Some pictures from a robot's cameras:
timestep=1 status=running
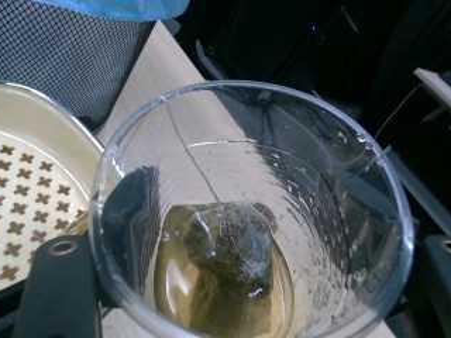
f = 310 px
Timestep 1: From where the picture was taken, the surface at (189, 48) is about 1.8 meters away.
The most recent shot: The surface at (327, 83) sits 2.2 meters from the camera.
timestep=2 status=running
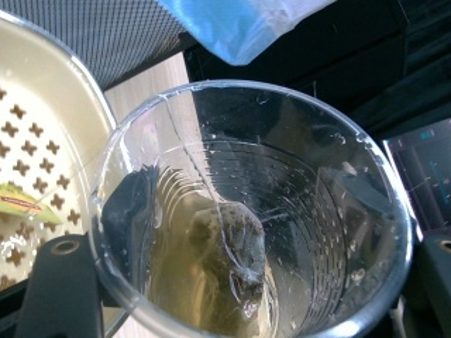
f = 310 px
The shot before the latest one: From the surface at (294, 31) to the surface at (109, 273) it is 1.7 meters.
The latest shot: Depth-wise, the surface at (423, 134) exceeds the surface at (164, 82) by 1.2 meters.
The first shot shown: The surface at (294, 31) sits 1.5 meters from the camera.
